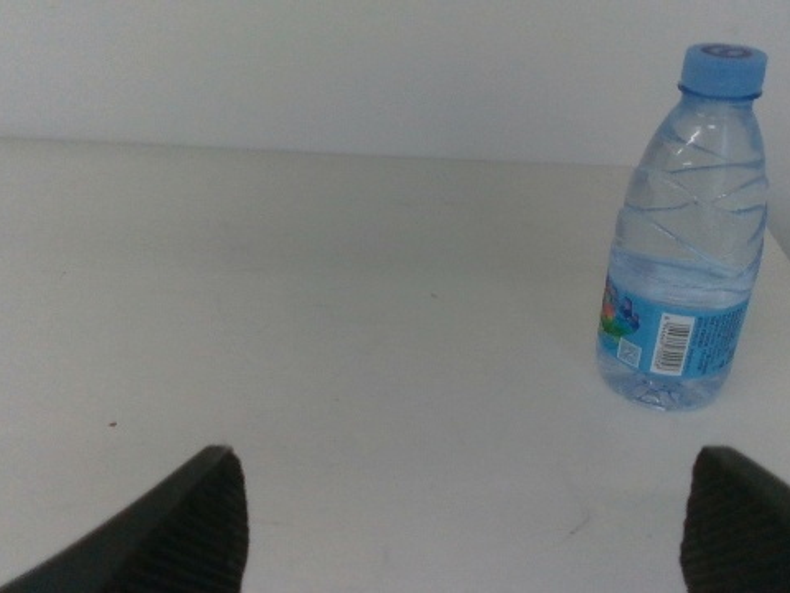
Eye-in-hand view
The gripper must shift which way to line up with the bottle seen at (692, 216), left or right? Right, as far as I can tell.
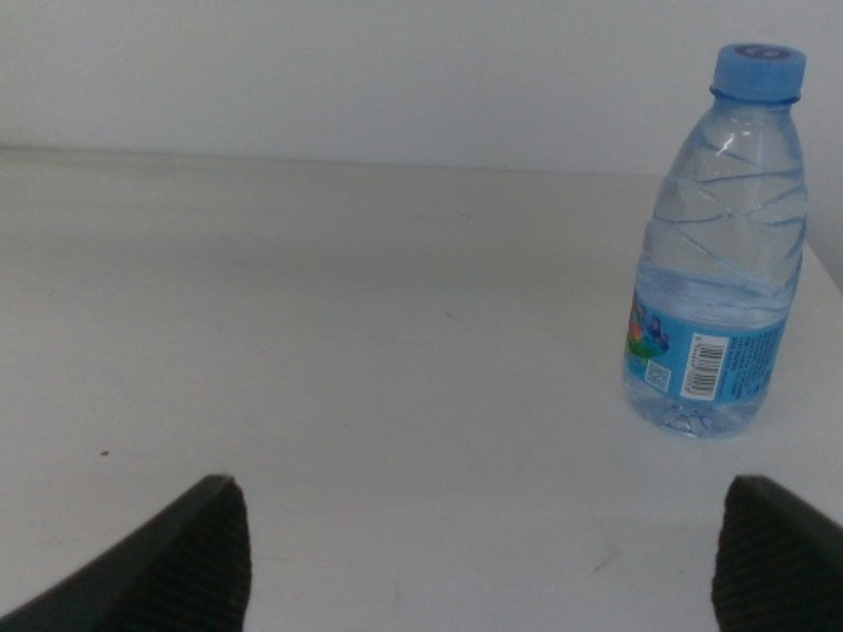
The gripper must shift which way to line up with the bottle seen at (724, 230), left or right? Right, as far as I can tell.
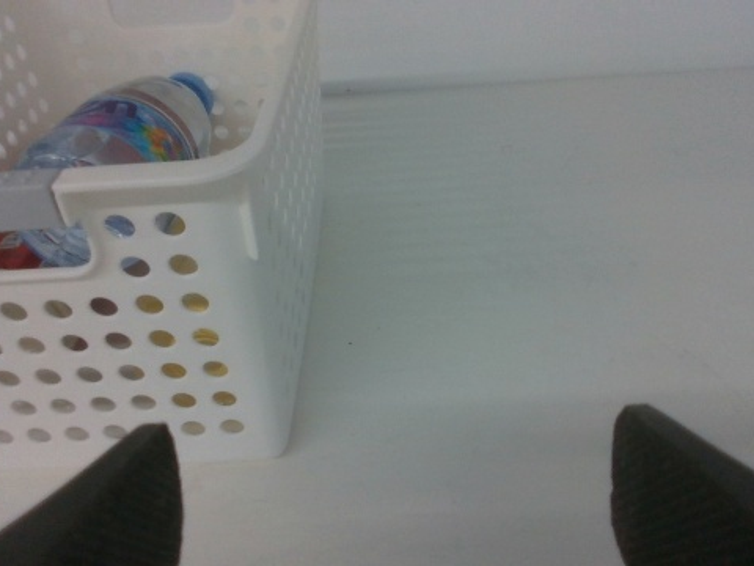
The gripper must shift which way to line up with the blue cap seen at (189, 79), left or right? Left, as far as I can tell.
